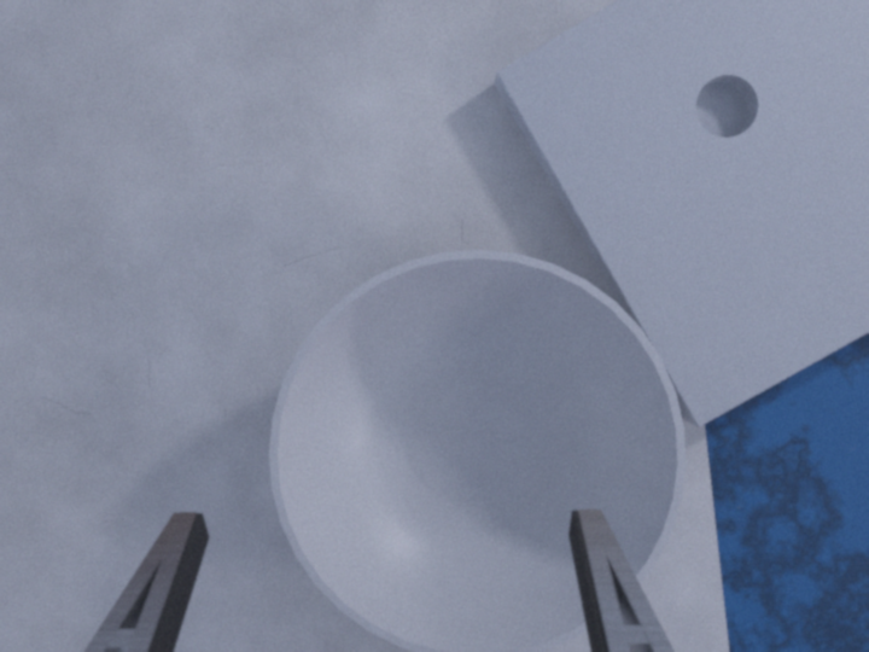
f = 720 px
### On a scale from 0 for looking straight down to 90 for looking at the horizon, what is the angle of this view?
3 deg

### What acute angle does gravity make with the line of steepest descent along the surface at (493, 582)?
41 deg

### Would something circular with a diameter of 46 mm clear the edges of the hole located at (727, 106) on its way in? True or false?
False

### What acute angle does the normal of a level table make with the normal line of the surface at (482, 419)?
0 deg

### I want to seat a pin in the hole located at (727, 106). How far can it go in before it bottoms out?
10 mm

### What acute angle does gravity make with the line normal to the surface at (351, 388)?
44 deg

